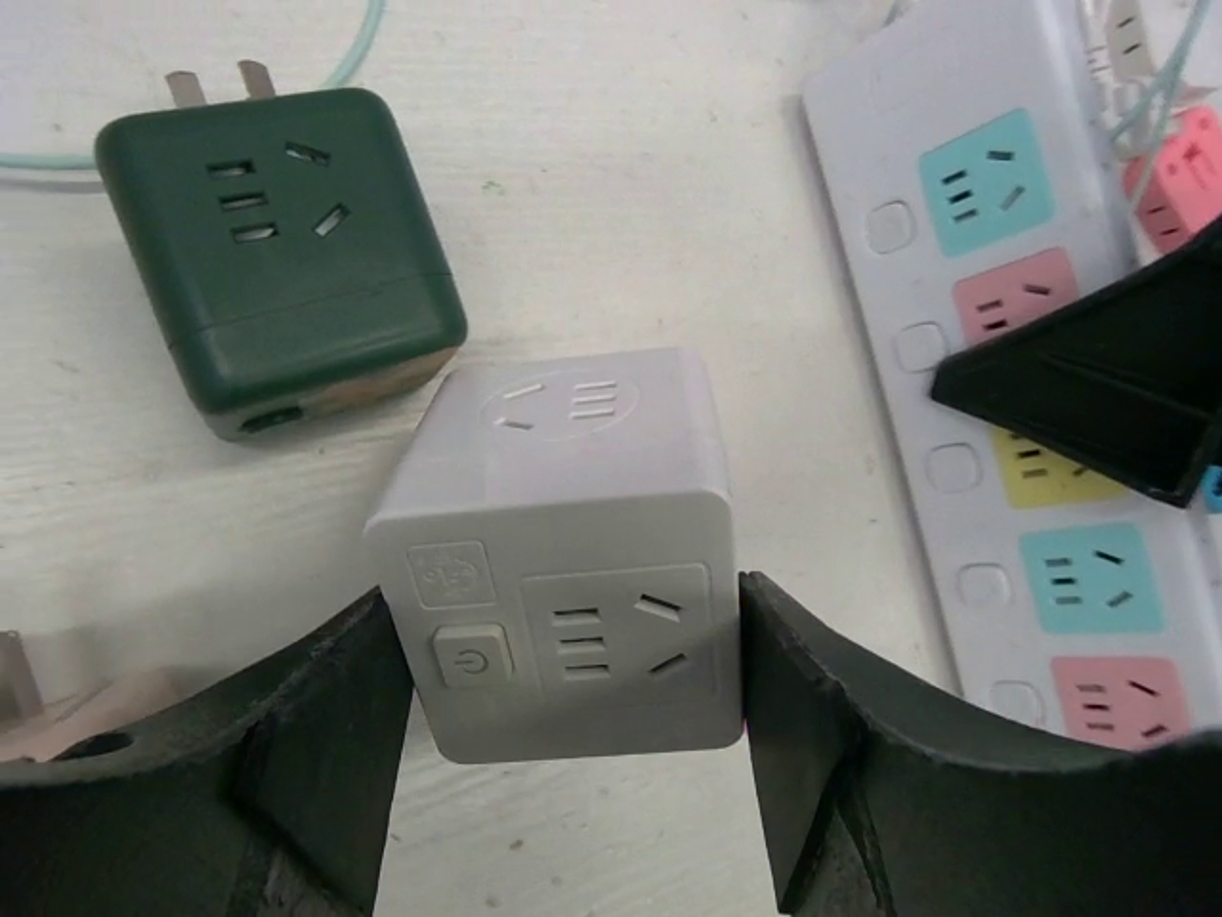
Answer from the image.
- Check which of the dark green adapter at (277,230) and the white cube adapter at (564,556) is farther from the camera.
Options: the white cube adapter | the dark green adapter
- the dark green adapter
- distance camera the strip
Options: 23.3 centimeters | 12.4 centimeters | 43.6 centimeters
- 23.3 centimeters
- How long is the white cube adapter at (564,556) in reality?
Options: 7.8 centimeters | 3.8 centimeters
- 7.8 centimeters
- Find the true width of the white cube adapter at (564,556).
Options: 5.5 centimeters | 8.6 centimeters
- 5.5 centimeters
